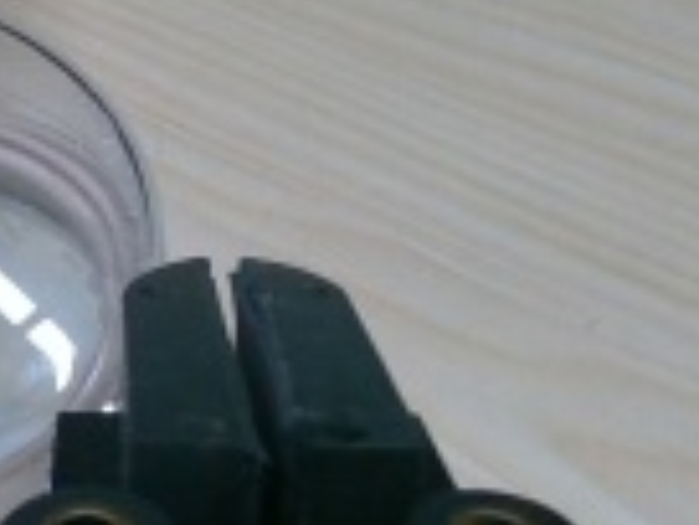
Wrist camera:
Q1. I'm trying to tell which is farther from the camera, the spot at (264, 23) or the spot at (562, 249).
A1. the spot at (264, 23)

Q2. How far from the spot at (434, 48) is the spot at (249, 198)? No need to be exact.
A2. approximately 8 centimeters

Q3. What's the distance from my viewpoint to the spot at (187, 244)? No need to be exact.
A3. approximately 27 centimeters

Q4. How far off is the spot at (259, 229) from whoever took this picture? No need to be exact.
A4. approximately 27 centimeters

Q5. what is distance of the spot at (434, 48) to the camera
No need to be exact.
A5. approximately 32 centimeters

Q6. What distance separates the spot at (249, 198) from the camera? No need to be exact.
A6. approximately 28 centimeters

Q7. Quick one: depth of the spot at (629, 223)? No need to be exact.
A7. approximately 29 centimeters

